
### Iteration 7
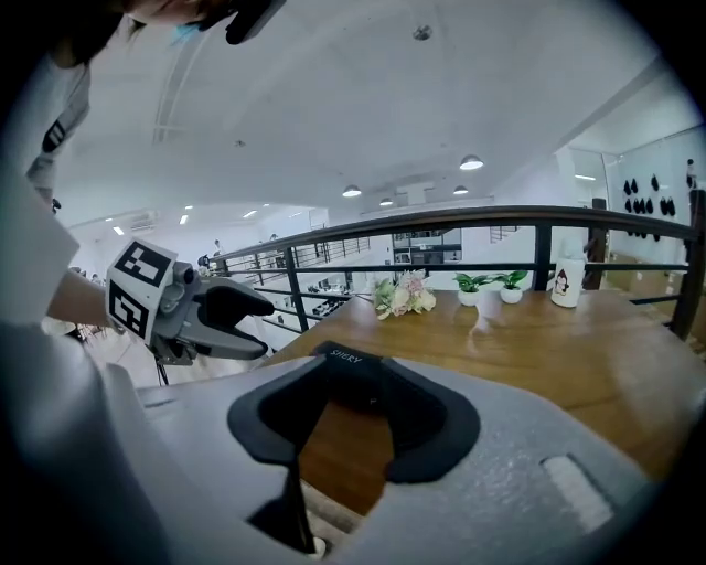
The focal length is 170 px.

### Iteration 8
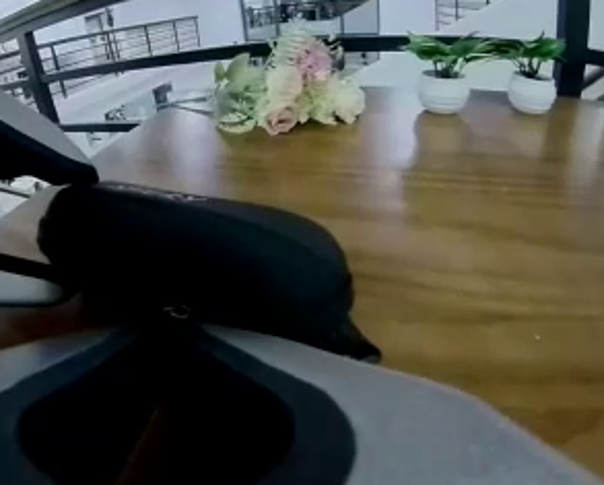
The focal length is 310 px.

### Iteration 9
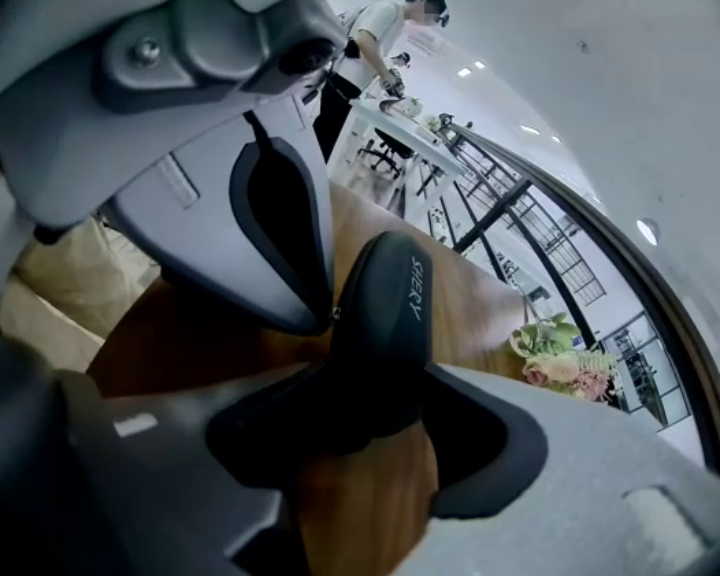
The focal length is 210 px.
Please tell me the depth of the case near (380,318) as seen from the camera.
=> 0.10 m
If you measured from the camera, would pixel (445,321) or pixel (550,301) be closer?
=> pixel (445,321)
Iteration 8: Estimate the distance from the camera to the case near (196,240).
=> 0.11 m
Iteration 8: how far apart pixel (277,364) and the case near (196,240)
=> 0.05 m
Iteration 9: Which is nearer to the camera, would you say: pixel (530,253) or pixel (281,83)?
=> pixel (281,83)
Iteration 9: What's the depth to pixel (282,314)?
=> 0.10 m
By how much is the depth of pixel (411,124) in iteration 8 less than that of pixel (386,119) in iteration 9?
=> 0.56 m
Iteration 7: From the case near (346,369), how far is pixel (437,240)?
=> 6.20 m
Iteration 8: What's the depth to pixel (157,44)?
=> 3.96 m
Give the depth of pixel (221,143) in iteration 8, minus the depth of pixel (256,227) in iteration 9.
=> 0.23 m
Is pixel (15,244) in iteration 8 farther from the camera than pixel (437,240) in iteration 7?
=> nope
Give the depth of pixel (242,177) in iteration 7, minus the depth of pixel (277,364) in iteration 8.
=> 2.58 m
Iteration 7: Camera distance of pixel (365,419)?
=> 0.17 m
